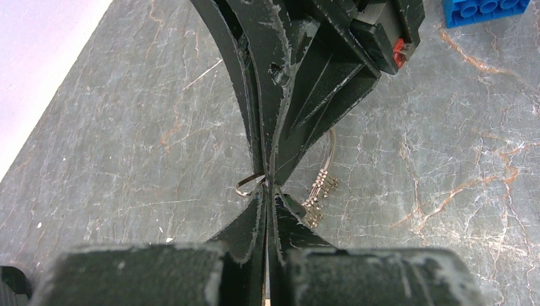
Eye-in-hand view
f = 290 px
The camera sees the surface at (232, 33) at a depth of 103 millimetres.
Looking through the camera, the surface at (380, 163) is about 265 millimetres away.
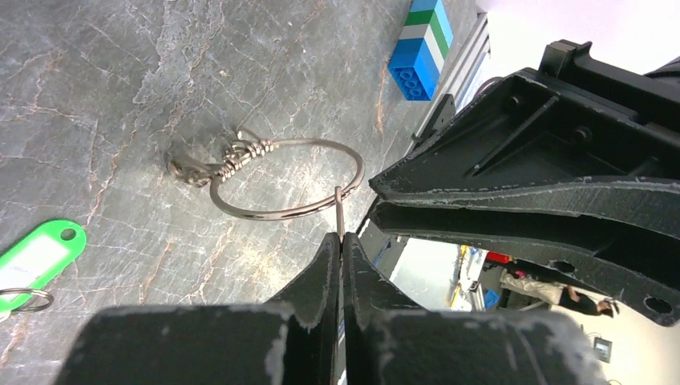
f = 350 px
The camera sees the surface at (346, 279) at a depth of 94 millimetres.
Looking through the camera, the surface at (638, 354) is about 2971 millimetres away.
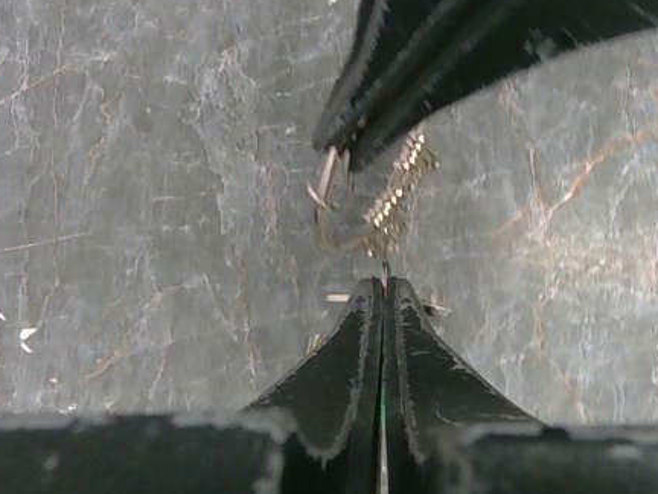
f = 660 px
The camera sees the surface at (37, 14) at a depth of 360 millimetres.
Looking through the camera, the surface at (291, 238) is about 319 millimetres away.
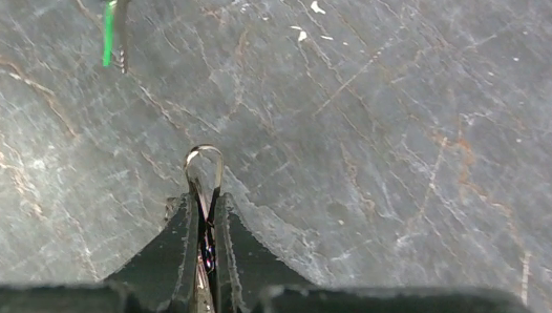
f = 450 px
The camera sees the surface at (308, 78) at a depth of 295 millimetres.
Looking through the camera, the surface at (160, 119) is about 257 millimetres away.
